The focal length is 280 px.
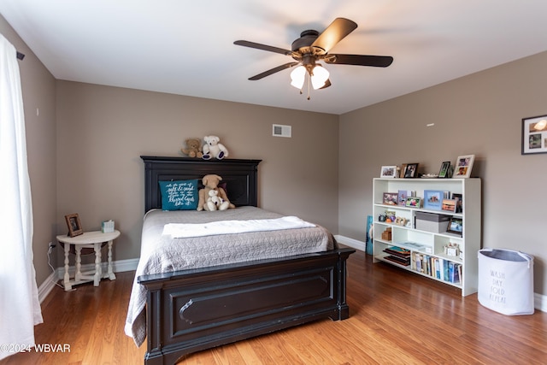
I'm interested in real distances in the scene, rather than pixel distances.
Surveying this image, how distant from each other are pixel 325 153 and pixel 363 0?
125 inches

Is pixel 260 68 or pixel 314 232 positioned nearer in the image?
pixel 314 232

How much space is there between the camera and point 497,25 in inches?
80.1

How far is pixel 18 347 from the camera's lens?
1.76 m

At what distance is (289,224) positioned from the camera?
2375mm

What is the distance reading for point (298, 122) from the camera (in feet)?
15.0

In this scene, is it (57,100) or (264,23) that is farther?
(57,100)

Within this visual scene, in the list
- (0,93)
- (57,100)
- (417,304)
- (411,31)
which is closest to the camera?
(0,93)

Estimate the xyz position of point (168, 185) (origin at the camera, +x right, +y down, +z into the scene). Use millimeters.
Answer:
(-1308, 32, 3492)

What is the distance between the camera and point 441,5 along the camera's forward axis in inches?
71.1

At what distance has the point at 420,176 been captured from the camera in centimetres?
346

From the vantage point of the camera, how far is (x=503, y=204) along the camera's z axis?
109 inches

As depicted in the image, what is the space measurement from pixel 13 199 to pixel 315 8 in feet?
7.49

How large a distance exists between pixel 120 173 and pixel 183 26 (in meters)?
2.15

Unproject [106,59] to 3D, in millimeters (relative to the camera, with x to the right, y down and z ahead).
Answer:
(-1581, -1164, 2645)

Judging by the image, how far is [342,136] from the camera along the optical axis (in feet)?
16.0

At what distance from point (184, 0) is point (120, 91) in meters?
2.15

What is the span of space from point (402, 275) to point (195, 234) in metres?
2.65

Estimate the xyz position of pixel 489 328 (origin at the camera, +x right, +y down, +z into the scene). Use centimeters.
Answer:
(169, 114, 219)

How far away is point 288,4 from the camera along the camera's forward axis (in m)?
1.80

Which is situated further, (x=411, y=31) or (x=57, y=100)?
(x=57, y=100)

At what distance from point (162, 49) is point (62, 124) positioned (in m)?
1.73

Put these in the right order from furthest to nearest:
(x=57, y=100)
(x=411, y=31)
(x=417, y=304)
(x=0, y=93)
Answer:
(x=57, y=100), (x=417, y=304), (x=411, y=31), (x=0, y=93)
